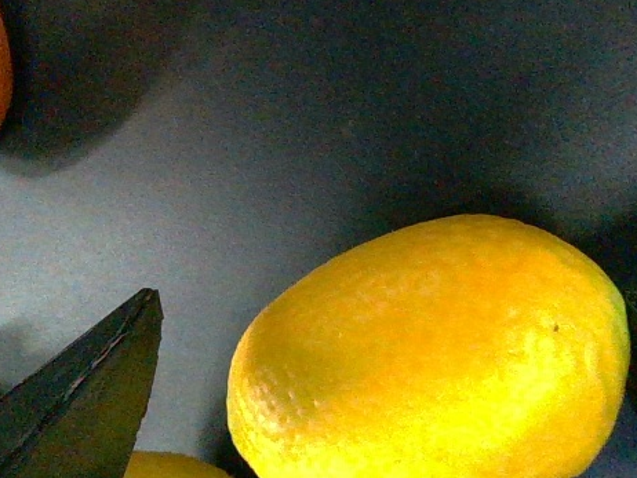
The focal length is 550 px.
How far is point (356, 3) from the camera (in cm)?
12.8
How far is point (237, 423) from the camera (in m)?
0.099
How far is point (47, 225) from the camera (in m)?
0.177
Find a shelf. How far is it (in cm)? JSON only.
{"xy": [379, 59], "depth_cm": 12.7}
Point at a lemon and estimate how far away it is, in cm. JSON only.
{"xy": [432, 360], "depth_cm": 8.3}
